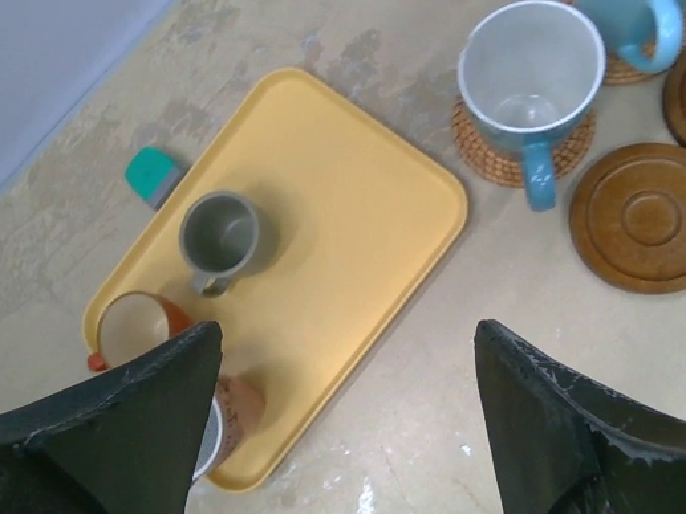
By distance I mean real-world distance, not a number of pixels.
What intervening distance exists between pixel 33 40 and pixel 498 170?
0.425 m

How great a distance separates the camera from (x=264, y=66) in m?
0.468

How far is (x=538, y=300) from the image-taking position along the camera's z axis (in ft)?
1.225

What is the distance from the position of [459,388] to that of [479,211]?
13.6 centimetres

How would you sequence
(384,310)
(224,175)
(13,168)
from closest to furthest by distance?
(384,310)
(224,175)
(13,168)

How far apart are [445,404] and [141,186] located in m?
0.317

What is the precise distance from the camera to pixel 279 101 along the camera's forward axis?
0.454 metres

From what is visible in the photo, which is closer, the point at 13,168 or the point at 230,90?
the point at 230,90

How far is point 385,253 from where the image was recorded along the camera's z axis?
40.9 cm

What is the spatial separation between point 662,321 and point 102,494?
371 mm

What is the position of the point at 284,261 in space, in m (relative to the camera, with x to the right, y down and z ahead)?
(-0.048, 0.004, 0.433)

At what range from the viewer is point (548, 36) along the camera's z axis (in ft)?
1.031

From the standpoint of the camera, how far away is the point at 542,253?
377 millimetres

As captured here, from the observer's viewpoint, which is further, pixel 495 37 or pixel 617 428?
pixel 495 37

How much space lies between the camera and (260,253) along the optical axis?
15.74 inches

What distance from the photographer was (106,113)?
0.511 meters

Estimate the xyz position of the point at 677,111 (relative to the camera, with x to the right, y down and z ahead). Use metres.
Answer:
(0.241, -0.105, 0.353)

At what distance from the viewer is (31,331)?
19.71 inches

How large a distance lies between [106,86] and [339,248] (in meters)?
0.296

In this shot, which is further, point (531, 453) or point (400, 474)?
point (400, 474)

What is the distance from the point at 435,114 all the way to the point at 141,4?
0.317 meters

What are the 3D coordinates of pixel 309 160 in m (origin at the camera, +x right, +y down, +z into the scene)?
(-0.028, -0.082, 0.439)

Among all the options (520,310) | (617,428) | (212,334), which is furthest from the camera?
(520,310)
